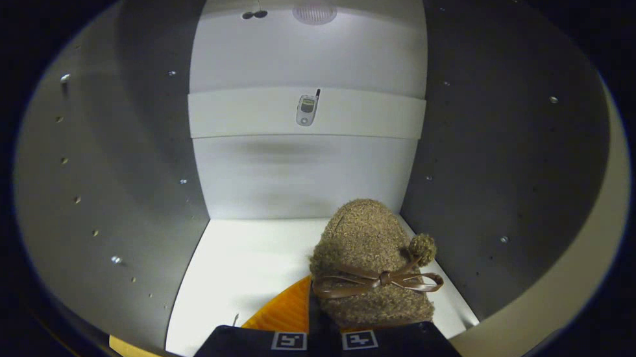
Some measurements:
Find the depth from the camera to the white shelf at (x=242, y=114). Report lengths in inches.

approximately 9.9 in

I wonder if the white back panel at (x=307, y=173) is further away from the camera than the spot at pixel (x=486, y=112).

yes

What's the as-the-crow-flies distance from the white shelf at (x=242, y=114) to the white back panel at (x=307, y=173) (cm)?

approximately 13.0 cm

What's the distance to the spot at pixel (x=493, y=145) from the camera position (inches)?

approximately 6.1 in

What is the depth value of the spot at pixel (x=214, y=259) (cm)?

approximately 23.3 cm

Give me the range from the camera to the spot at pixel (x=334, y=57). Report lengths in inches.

approximately 9.0 in

